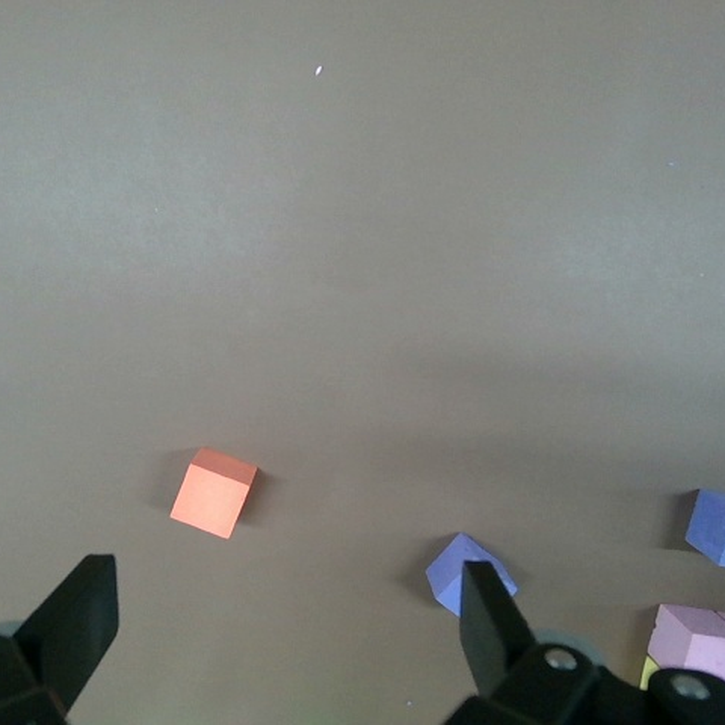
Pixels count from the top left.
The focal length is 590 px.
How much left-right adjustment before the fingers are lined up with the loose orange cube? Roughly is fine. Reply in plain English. Looks like 10 cm left.
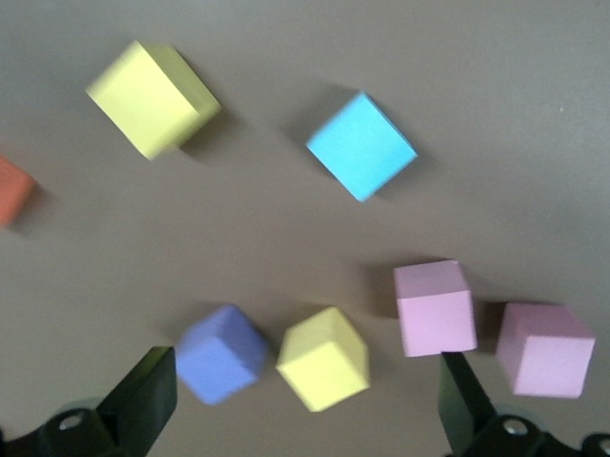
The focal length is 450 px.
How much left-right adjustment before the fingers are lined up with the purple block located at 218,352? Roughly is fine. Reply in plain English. Looks like 10 cm left.
